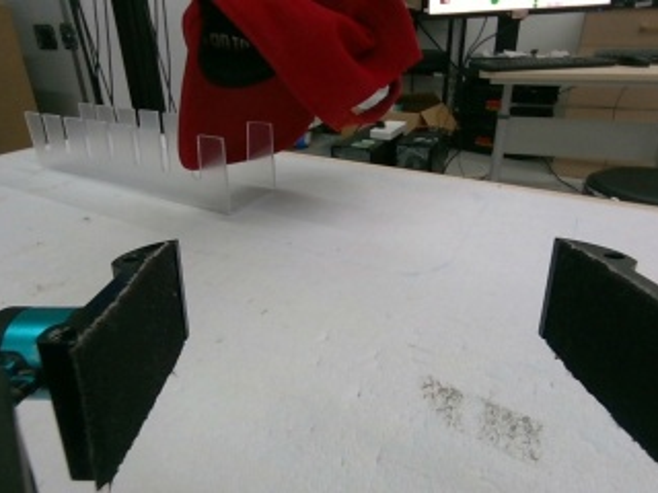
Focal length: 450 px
Q1. Guess how far the rack seen at [149, 155] is from the lens. No need to be exact. Don't guess: give "absent" if it isn't shown.
A1. 405 mm

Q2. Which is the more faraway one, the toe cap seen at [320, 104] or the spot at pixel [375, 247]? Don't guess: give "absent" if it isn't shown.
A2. absent

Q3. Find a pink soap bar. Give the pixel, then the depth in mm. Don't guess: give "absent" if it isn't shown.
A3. absent

Q4. Tell me the distance from the viewpoint to the cap seen at [293, 62]. No need to be exact. Don't guess: give "absent" if it isn't shown.
A4. 301 mm

